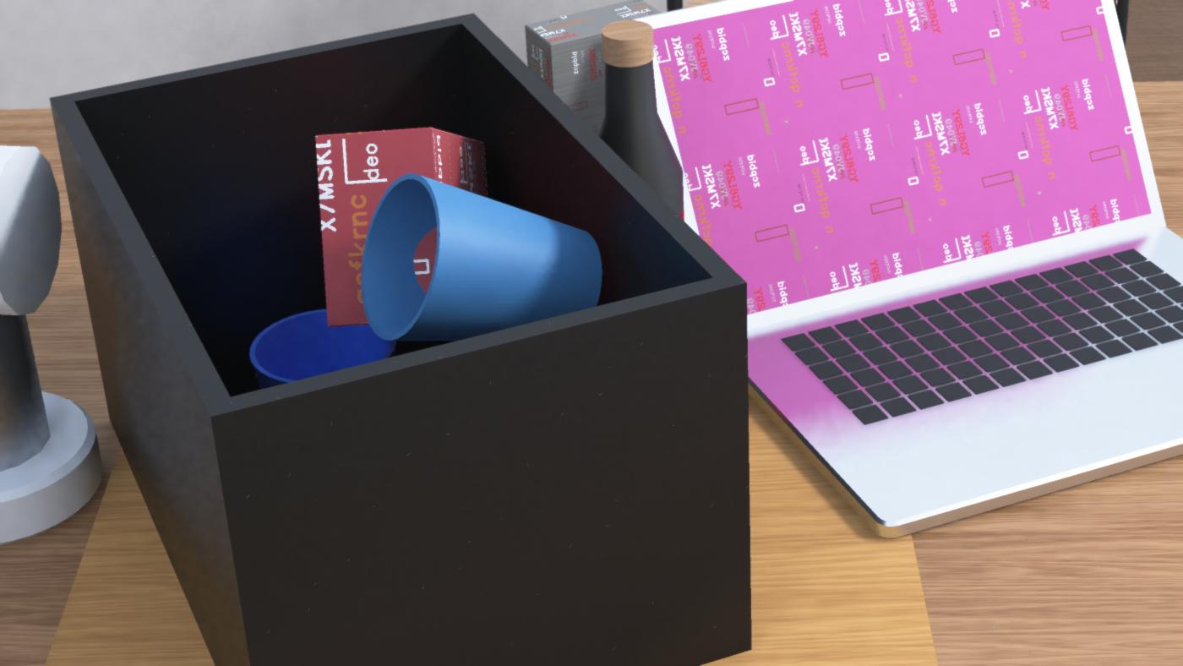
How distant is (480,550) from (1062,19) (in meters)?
0.657

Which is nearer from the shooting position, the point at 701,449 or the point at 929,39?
the point at 701,449

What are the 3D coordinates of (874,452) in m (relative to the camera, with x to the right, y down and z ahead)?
(0.165, 0.070, 1.289)

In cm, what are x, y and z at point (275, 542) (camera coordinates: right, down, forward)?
(-14.4, 9.5, 100.9)

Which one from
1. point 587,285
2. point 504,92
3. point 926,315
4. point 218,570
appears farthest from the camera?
point 926,315

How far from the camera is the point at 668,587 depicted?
111.5 cm

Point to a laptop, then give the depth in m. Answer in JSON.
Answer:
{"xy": [934, 241], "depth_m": 1.459}

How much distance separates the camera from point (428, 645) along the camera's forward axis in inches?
42.19

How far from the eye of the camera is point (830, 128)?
1.441 m

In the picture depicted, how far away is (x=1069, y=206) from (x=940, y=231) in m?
0.098

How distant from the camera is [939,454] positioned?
128.5cm

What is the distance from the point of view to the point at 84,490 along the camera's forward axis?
50.93 inches

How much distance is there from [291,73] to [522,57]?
8.705ft

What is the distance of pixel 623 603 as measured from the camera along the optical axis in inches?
43.61

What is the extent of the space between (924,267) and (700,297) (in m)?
0.450

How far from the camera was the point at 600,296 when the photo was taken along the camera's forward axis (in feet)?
3.986

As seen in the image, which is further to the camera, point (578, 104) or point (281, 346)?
point (578, 104)

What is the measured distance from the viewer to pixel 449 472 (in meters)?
1.029
